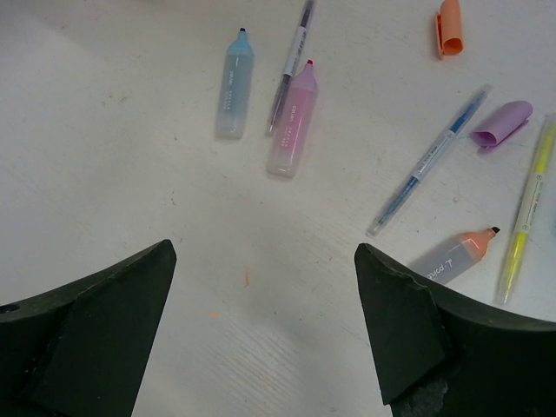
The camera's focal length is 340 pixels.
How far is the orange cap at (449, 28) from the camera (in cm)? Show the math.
Real size ≈ 1.9 cm
Edge pixels: (436, 30), (461, 28)
Size in the image = √((461 - 436)² + (30 - 28)²) = 25 px
Depth = focal length × real size / size in the image = 340 × 1.9 / 25 = 25.8 cm
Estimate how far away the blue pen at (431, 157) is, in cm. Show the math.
Real size ≈ 15.8 cm
Edge pixels: (370, 235), (488, 85)
Size in the image = √((488 - 370)² + (235 - 85)²) = 191 px
Depth = focal length × real size / size in the image = 340 × 15.8 / 191 = 28.1 cm
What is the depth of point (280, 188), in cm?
27.7
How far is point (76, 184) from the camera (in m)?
0.298
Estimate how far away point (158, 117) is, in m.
0.302
